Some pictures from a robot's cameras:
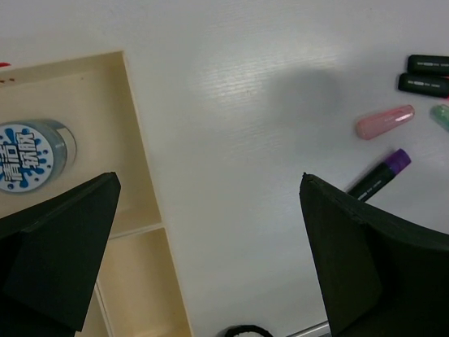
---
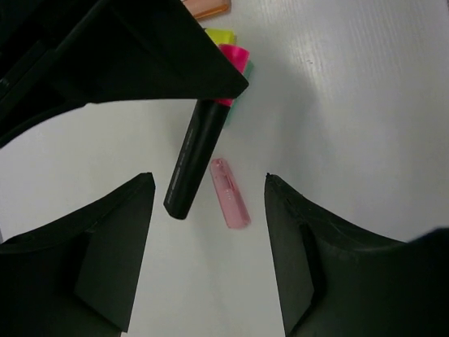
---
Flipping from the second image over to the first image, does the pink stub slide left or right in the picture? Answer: Right.
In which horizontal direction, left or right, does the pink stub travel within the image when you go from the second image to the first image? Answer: Right.
